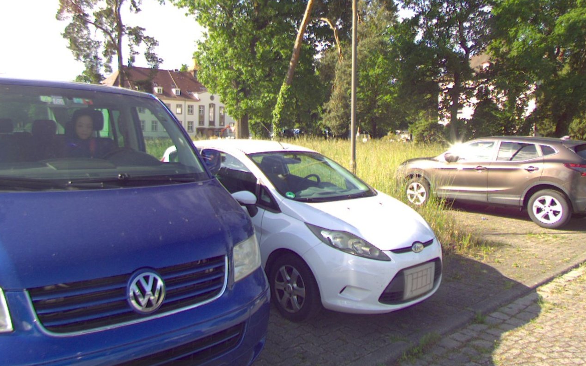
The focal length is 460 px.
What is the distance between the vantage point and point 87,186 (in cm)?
240

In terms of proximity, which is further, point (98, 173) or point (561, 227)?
point (561, 227)

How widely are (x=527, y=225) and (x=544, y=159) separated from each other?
3.89 feet

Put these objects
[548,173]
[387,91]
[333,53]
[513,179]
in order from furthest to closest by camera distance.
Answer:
[387,91] → [333,53] → [513,179] → [548,173]

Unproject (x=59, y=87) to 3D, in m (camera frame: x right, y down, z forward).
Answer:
(-1.55, -0.61, 2.95)

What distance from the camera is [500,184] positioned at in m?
8.99

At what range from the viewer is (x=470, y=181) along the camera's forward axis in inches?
369

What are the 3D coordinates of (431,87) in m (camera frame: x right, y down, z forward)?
(13.31, -8.84, 43.73)

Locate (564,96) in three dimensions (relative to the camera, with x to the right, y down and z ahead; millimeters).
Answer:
(24243, -7502, 41224)

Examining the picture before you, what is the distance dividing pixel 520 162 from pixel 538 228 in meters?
1.21

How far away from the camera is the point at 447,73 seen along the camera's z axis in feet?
136

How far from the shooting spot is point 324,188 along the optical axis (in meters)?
4.66

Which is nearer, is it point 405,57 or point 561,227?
point 561,227

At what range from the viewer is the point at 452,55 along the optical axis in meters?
34.7

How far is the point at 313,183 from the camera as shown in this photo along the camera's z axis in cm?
543

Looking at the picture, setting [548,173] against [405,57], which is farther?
[405,57]

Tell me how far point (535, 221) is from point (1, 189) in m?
8.82

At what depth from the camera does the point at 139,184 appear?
261 centimetres

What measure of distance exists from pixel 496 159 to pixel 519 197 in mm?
805

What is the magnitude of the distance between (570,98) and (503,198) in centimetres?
3854

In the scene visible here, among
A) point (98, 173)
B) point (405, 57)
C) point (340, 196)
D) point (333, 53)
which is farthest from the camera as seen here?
point (405, 57)

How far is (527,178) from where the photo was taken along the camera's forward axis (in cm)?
858

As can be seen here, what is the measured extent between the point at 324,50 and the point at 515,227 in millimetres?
25637
